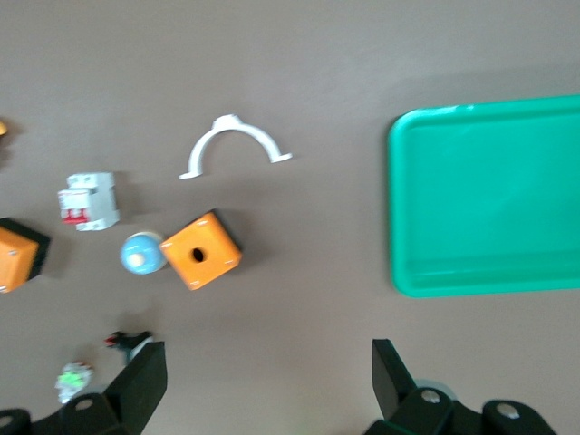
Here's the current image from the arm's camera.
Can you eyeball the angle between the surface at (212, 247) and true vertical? 89 degrees
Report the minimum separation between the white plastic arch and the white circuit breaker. 10.2 cm
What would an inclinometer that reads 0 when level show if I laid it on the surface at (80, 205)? 2 degrees
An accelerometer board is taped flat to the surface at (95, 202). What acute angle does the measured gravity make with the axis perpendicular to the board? 87 degrees
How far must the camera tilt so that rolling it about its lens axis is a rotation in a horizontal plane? 15 degrees
